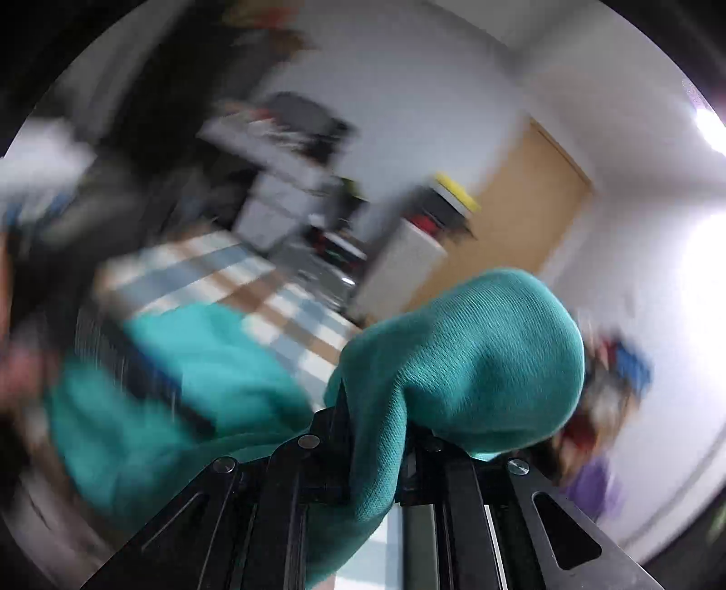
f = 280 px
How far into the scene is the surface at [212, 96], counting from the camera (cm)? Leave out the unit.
115.5
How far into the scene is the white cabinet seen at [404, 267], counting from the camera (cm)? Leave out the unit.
154.8
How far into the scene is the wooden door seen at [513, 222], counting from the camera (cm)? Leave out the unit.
183.0
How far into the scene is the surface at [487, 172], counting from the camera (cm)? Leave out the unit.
172.5
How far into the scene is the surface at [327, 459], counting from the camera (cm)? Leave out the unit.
8.0
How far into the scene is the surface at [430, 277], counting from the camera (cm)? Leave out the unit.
202.6
